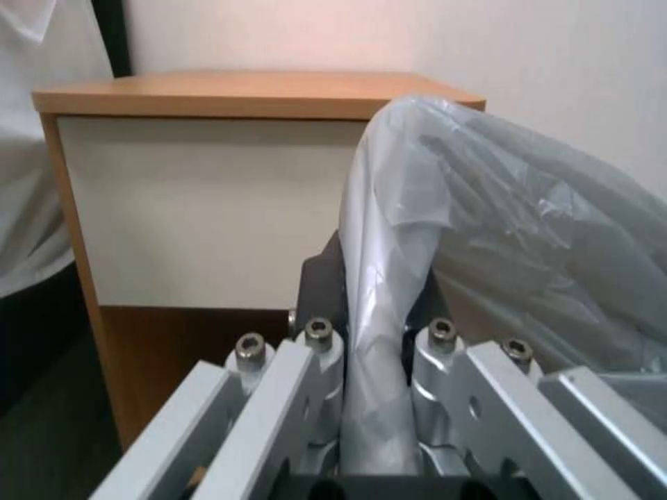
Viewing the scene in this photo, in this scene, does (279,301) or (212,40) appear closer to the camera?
(279,301)

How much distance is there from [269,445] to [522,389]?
0.179ft

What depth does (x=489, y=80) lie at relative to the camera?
1.868 feet

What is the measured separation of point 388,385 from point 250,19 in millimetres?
589

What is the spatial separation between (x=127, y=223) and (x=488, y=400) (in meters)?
0.336

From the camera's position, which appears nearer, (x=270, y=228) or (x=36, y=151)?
(x=270, y=228)

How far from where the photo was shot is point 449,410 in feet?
0.303

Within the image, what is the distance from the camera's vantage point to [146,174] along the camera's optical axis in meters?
0.301

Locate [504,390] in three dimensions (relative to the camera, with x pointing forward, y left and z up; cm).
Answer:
(7.4, -3.7, -2.3)

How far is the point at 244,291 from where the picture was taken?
0.334m

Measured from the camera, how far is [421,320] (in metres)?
0.108

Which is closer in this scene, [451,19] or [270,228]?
[270,228]

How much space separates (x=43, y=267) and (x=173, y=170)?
259mm

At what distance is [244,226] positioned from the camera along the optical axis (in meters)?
0.311

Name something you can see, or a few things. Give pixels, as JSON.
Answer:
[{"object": "garbage bag", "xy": [389, 278]}]

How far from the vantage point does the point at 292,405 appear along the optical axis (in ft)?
0.245

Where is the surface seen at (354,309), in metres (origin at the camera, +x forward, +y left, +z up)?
(0.111, -0.007, -0.015)

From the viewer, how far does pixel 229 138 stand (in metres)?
0.285
